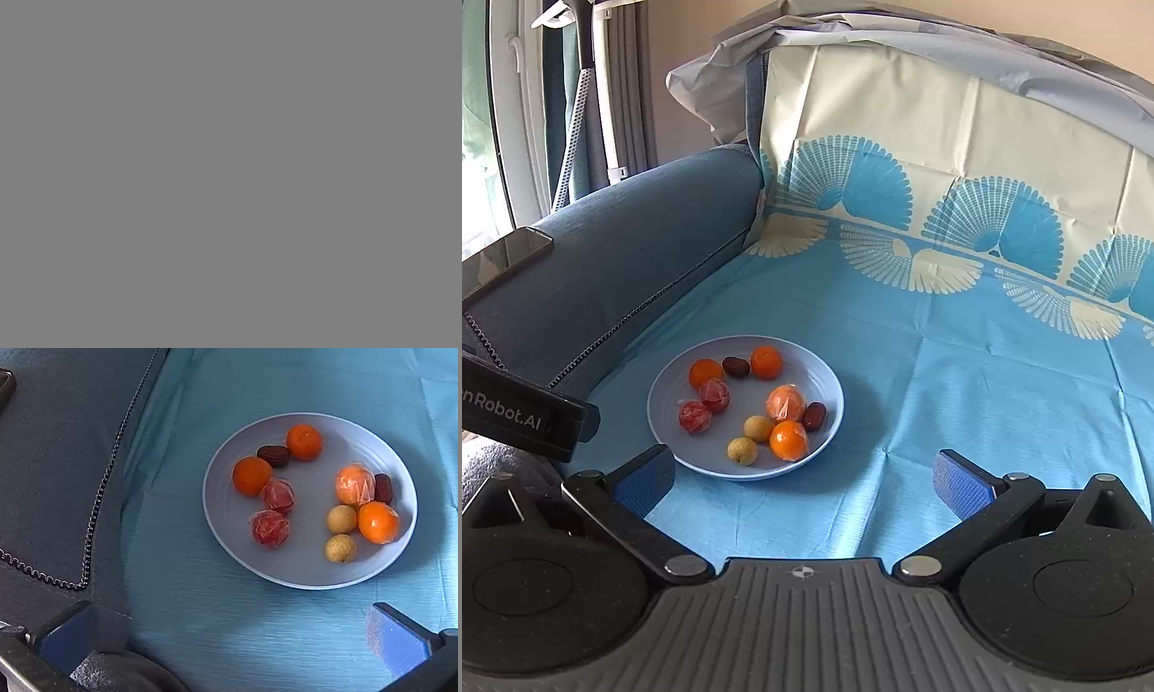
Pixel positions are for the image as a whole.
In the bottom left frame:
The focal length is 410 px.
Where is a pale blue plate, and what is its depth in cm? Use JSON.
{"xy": [405, 491], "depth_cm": 36.8}
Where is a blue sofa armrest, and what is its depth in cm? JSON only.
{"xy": [72, 370], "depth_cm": 33.5}
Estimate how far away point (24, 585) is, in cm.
24.2
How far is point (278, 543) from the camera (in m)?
0.351
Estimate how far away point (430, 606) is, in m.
0.322
